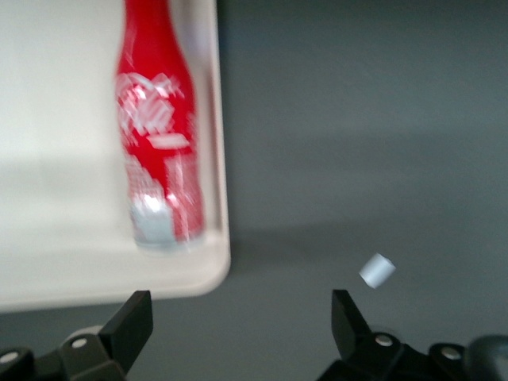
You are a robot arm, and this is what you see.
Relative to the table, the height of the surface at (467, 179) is 0.0 cm.
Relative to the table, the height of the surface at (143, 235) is 4.1 cm.
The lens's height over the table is 25.2 cm.
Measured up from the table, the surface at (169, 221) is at 4.4 cm.
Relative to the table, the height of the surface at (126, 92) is 4.7 cm.
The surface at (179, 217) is 4.2 cm above the table.
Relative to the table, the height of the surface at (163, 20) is 3.8 cm.
